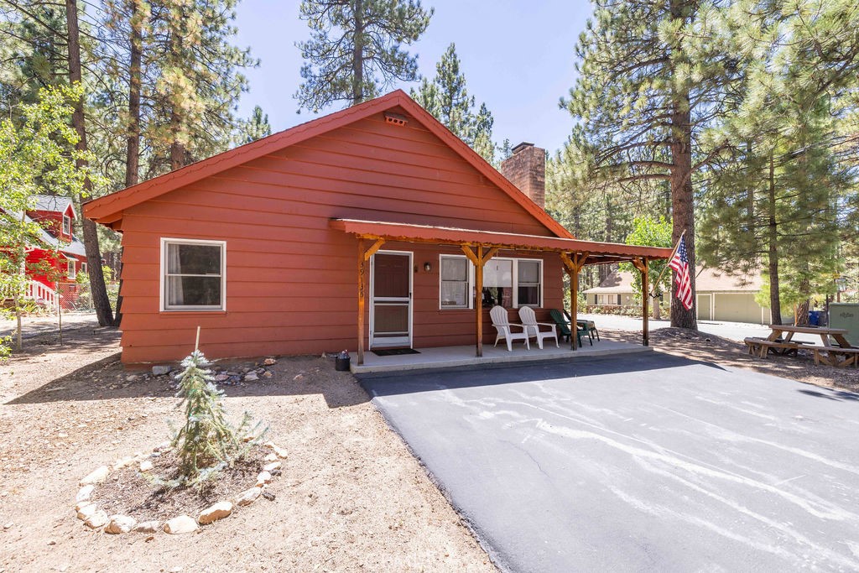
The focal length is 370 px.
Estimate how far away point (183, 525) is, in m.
2.137
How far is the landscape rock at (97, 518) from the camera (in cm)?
220.3
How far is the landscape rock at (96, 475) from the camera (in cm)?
264.8
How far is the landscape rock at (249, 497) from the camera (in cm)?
240.4
